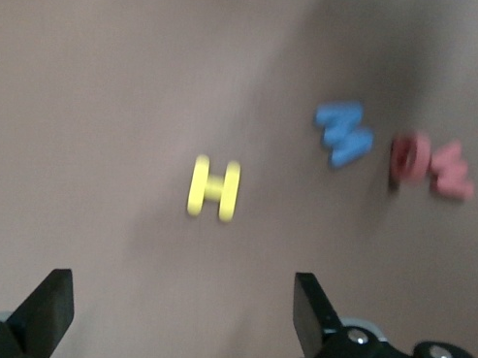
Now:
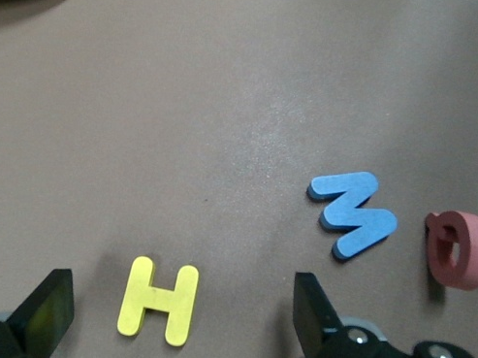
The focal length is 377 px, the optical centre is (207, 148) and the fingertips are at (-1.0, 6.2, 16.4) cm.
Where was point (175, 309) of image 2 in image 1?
[225, 196]
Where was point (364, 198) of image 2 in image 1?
[351, 123]
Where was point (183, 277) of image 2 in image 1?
[230, 171]
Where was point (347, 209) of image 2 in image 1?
[340, 130]
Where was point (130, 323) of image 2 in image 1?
[195, 207]
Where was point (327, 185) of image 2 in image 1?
[327, 114]
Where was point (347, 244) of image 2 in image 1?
[339, 157]
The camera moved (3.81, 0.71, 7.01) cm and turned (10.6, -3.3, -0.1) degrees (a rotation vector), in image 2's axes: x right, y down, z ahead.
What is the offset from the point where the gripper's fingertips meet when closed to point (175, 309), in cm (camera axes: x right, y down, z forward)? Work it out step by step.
Match in image 1: (225, 196)
Lens distortion: small
Without the rotation = (225, 196) rotated by (-10.6, 3.3, 0.1) degrees = (248, 270)
Parallax in x = 248 - 175 = 73 px
Pixels from centre = 248 - 207 = 41 px
Depth = (focal length × move right - pixels from centre × move ahead) / parallax = (377 × 3.81 - 41 × 7.01) / 73 = (1436.37 - 287.41) / 73 = 1148.96 / 73 = 15.7 cm
Right of the camera = (x - centre x) × depth / focal length = (175 - 207) × 15.7 / 377 = -1.3 cm
Down from the camera = (y - centre y) × depth / focal length = (309 - 148) × 15.7 / 377 = 6.7 cm
From the fingertips = (right, down, depth) - fingertips = (-1.3, 6.7, 15.7) - (-1.0, 6.2, 16.4) = (-0.3, 0.5, -0.7) cm
Would the fingertips close on that exact spot? yes
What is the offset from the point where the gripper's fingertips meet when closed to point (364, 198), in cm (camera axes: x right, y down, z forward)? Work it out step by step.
Match in image 1: (351, 123)
Lens distortion: small, but there's too little parallax to triangulate reliably
Depth by eye ≈ 17.4 cm
Right of the camera = (x - centre x) × depth / focal length = (364 - 207) × 17.4 / 377 = 7.2 cm
Down from the camera = (y - centre y) × depth / focal length = (198 - 148) × 17.4 / 377 = 2.3 cm
From the fingertips = (right, down, depth) - fingertips = (7.2, 2.3, 17.4) - (-1.0, 6.2, 16.4) = (8.2, -3.9, 1.0) cm
Would the fingertips close on that exact spot? no
